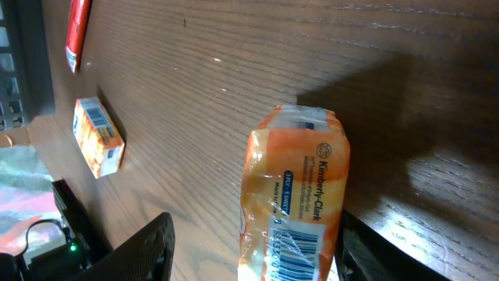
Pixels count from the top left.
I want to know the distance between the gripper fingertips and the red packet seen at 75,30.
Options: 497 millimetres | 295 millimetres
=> 295 millimetres
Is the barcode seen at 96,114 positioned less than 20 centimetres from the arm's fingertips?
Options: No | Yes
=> No
